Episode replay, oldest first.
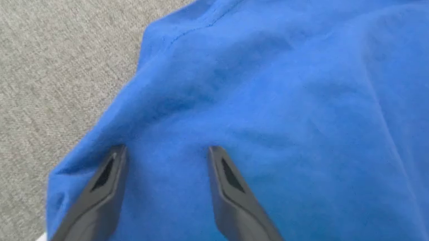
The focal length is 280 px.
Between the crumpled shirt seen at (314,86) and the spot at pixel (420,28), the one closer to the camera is the crumpled shirt seen at (314,86).
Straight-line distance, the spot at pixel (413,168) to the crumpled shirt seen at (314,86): 7 cm.
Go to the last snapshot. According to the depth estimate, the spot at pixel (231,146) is 12 cm from the camera.
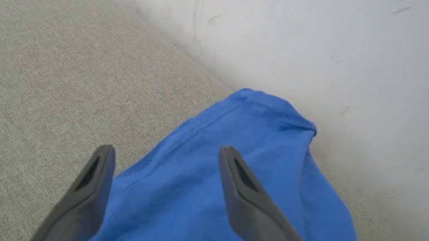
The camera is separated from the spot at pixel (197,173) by 23 cm.
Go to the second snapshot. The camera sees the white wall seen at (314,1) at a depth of 34 cm.
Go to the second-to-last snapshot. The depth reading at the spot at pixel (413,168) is 15 cm.
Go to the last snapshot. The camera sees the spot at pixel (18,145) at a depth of 21 cm.
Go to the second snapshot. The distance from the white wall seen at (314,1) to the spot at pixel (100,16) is 26 cm.
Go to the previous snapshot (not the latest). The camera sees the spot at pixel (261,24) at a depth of 14 cm.
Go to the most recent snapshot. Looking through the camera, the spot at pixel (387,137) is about 36 cm away.
